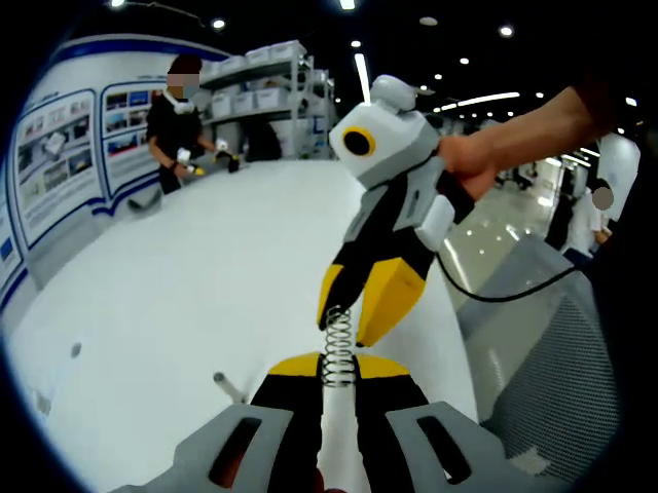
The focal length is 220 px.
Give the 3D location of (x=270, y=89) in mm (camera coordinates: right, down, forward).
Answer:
(-645, -1696, 1770)

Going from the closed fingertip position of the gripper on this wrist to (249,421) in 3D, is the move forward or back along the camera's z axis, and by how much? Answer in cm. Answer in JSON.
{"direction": "back", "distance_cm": 6.7}

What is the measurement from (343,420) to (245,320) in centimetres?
18.0

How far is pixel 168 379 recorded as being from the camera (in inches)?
6.73

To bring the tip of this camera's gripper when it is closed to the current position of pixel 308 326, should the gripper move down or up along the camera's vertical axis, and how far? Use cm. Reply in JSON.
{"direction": "down", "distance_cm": 3.7}

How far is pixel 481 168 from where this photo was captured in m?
0.165

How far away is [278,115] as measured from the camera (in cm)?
211.6

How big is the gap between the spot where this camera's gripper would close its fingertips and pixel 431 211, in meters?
0.098

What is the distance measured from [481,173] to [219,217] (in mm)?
632

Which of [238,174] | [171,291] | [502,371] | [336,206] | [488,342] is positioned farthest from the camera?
[238,174]

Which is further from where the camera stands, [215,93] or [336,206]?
[215,93]

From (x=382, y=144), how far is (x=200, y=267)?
38.3 centimetres

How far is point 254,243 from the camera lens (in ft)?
1.465

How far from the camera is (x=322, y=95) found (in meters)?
2.806

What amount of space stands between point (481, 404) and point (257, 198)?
793 mm

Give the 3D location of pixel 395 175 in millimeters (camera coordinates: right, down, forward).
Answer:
(50, -60, 160)

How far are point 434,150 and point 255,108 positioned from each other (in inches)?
98.83

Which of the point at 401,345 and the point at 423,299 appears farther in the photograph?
the point at 423,299

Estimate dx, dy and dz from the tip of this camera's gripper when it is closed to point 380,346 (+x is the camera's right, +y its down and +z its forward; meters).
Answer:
(0.054, 0.055, 0.123)

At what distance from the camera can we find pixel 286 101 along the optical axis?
204.9cm

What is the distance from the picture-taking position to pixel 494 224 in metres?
2.548

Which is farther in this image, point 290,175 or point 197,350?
point 290,175

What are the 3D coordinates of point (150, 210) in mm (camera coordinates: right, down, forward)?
(-735, -166, 645)

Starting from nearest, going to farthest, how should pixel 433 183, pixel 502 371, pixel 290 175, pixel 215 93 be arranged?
pixel 433 183, pixel 502 371, pixel 290 175, pixel 215 93

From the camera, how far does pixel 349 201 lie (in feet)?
2.226

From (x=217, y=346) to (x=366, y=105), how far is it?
0.298 meters

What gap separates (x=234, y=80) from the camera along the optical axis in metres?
1.827
